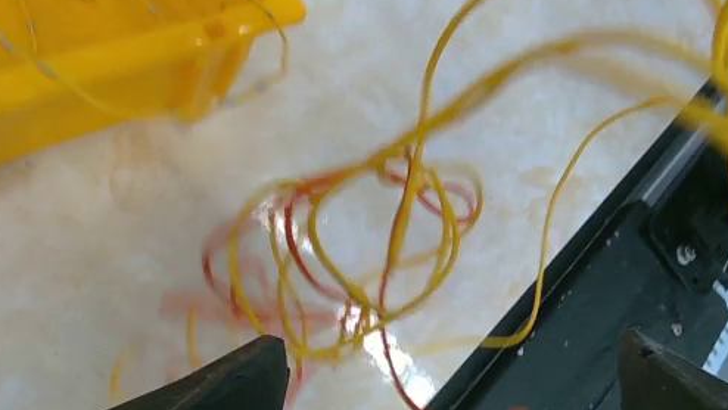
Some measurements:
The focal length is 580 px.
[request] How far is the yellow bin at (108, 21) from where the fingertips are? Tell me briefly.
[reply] Distance from the fingertips to the yellow bin: 212 mm.
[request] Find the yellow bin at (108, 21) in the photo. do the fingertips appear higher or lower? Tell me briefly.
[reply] The fingertips are lower in the photo.
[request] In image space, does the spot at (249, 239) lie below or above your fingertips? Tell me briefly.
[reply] In the image, the spot at (249, 239) is above the fingertips.
